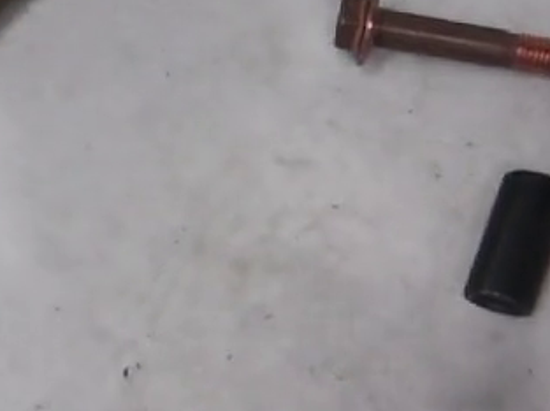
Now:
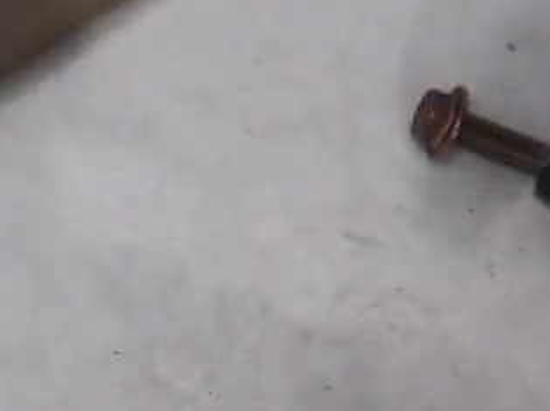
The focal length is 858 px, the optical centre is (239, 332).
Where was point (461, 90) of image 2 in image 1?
out of view
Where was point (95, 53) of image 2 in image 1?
[15, 27]
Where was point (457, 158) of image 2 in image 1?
[390, 60]
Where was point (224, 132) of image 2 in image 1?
[144, 80]
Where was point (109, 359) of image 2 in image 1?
[53, 316]
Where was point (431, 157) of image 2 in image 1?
[361, 64]
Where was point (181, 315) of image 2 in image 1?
[118, 264]
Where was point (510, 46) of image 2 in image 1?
out of view
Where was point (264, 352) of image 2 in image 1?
[202, 289]
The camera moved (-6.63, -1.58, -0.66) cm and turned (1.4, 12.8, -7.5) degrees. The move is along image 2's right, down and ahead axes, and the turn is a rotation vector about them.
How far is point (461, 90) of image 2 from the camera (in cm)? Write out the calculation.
In image 1: out of view, so can't triangulate
Estimated depth ~ 23.7 cm
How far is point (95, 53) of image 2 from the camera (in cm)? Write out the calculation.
In image 1: (15, 27)
Lens distortion: small
Corrected for the turn = (15, 27) rotated by (-1.4, -12.8, 7.5) degrees = (-157, -15)
Parallax in x = -157 - 95 = -252 px
Pixels from centre = -157 - 239 = -396 px
Depth = (focal length * move right - pixels from centre * move ahead) / parallax = (858 * (-6.63) - (-396) * (-0.66)) / (-252) = (-5688.54 - 261.36) / (-252) = -5949.9 / (-252) = 23.6 cm
